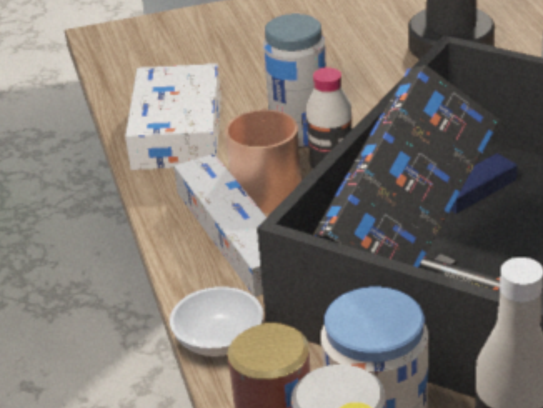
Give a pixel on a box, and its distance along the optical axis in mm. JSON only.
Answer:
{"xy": [408, 170], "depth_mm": 1178}

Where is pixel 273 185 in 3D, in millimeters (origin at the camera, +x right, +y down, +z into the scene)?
(3, -19, 1388)

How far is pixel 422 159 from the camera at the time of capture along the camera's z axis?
1182mm

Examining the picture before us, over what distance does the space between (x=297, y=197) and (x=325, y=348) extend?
0.628 feet

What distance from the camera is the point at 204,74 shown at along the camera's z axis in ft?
5.142

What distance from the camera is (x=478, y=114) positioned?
1.201 metres

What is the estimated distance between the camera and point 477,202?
1.392 meters

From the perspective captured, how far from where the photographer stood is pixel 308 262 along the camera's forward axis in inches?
46.15

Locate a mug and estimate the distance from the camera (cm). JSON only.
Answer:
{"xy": [264, 165], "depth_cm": 137.2}

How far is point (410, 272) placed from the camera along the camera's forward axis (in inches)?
43.96

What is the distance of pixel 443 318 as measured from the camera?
1.121 metres

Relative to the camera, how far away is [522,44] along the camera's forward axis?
1.672 metres

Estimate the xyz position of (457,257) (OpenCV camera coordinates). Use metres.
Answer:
(0.189, 0.054, 1.317)
